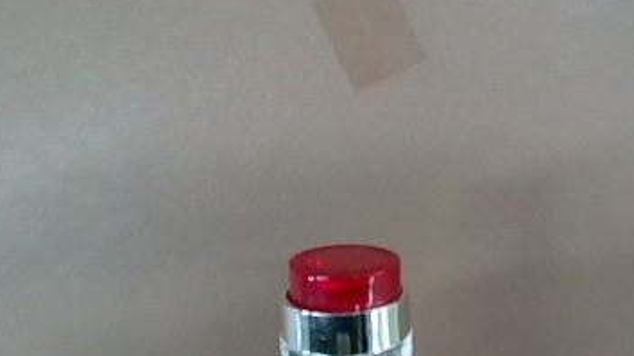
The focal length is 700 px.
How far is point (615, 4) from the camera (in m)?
0.20
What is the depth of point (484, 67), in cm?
20.2
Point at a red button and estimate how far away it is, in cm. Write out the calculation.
Pixel: (342, 278)
Edge pixels: (289, 279), (400, 279)
Size in pixels = 400 - 289 = 111 px
Real size: about 2.3 cm
Distance = focal length * real size / size in pixels = 700 * 2.3 / 111 = 14.5 cm
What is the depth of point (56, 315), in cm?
23.1
